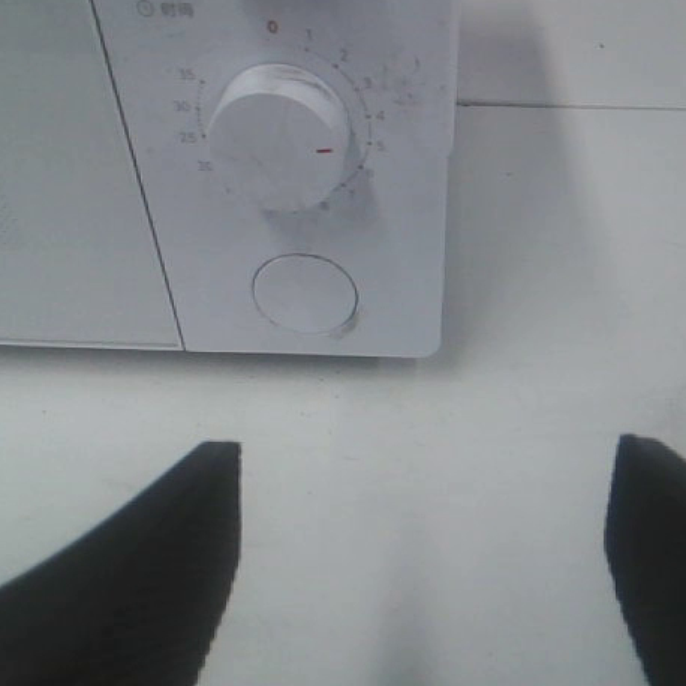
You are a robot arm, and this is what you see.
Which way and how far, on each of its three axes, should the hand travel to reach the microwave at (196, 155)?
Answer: left by 65 mm; up by 33 mm; forward by 121 mm
